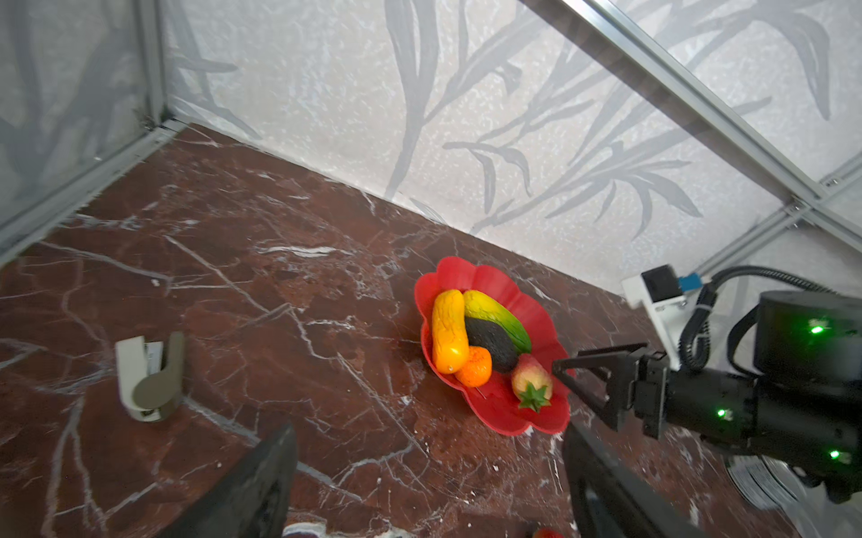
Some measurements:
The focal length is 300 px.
After mirroring the image left-to-right, on which side of the gripper, right or left, would the red-yellow strawberry at (531, 378) sit?
1. left 2. right
Answer:
1.
If the red-yellow strawberry at (531, 378) were moved across to the opposite side of the gripper, which way would it go in the image, left or right?
1. left 2. right
Answer:
1.
